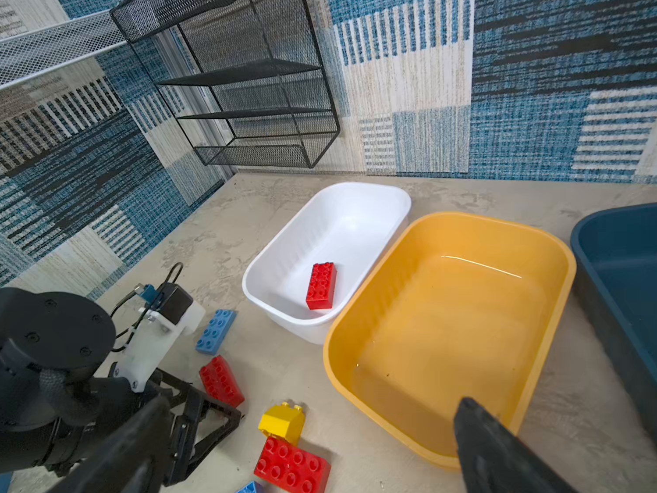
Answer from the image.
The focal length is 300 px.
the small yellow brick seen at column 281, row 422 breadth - 4.1cm
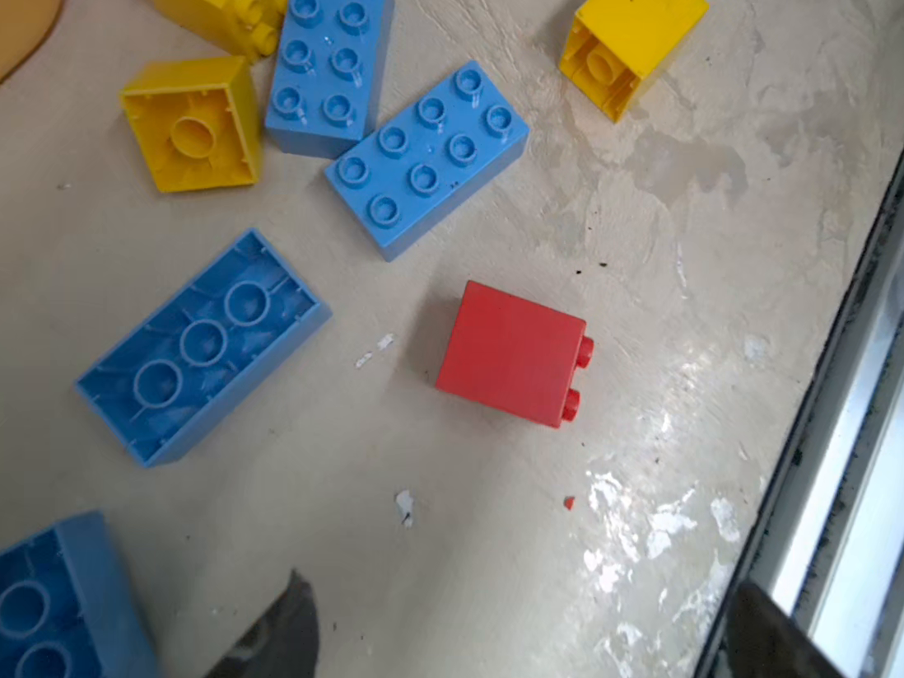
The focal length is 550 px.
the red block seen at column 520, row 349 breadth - 3.8cm
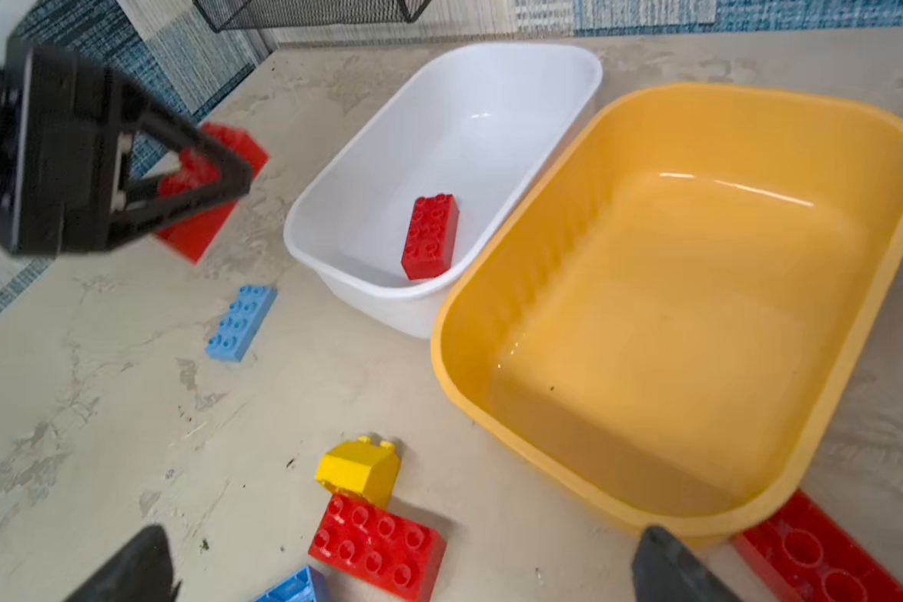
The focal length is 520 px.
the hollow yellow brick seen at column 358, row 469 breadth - 4.1cm
